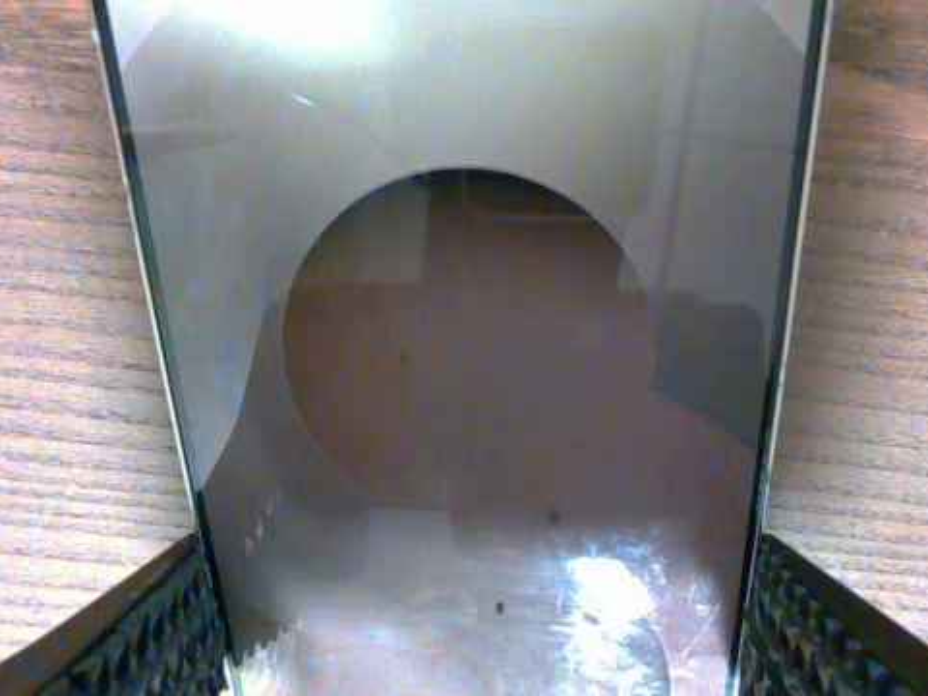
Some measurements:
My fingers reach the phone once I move 0.2 cm to the left, 5.7 cm up and 0.0 cm forward.
